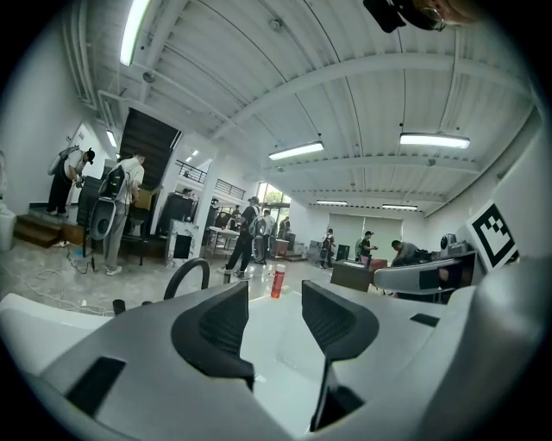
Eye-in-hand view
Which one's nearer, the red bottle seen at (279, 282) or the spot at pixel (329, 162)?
The red bottle seen at (279, 282)

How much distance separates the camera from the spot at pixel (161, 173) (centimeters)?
339.0 centimeters

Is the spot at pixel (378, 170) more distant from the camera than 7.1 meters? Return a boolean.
False

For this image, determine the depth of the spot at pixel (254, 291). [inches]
107.3 inches

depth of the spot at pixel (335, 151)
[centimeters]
356.6 centimeters

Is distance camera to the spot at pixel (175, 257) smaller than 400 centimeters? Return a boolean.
True

